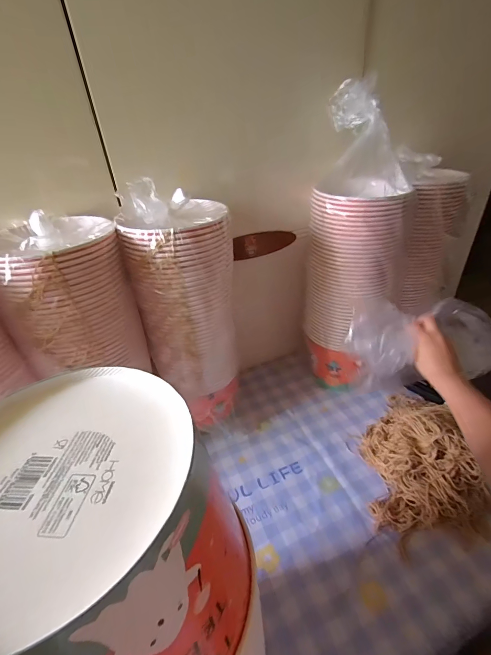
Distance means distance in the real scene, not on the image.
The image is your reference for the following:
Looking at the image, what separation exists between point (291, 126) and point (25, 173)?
647 mm

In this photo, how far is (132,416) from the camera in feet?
0.58

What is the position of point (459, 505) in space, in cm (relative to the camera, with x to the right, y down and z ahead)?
(33.7, 28.0, 51.0)

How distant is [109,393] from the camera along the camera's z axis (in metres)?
0.19

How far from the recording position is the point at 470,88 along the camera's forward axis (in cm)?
83.2

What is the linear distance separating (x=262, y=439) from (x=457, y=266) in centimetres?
82.5

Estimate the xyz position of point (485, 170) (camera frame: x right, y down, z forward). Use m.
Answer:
(0.648, -0.425, 0.866)

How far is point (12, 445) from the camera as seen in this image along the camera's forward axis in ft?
0.56

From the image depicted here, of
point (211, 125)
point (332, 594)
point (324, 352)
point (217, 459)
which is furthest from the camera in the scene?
point (211, 125)

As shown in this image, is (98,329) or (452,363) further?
(452,363)

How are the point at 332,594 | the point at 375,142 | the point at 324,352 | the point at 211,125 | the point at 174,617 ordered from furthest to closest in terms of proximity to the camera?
the point at 211,125, the point at 324,352, the point at 375,142, the point at 332,594, the point at 174,617

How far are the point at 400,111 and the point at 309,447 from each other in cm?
106.4

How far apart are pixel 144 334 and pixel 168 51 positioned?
2.239 feet

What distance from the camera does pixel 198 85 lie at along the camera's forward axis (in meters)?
0.77

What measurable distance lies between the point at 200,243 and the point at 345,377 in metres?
0.46

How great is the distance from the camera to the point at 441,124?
3.076ft

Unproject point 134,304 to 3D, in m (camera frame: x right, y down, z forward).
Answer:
(-0.167, -0.034, 0.493)

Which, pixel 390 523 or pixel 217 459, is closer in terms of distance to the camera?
pixel 390 523

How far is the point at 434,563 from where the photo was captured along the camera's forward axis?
470 mm

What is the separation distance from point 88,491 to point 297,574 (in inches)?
17.98

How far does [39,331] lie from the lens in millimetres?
425

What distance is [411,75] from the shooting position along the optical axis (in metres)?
0.95
